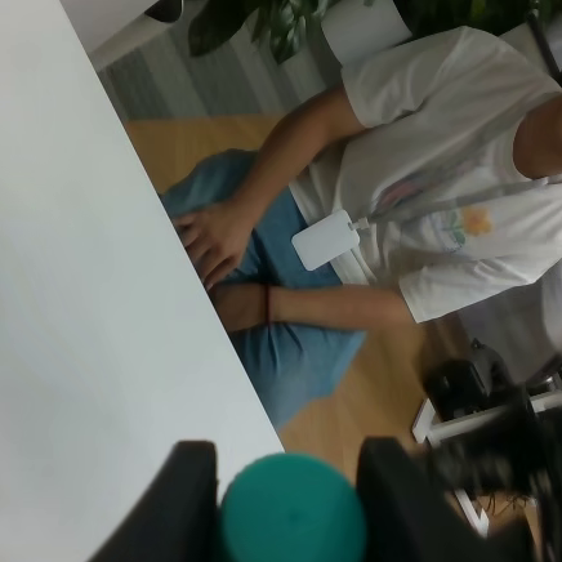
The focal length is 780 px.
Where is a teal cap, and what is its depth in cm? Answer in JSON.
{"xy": [290, 525], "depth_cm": 10.3}
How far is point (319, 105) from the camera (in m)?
1.19
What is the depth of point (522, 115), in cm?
108.9
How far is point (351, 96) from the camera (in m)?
1.16
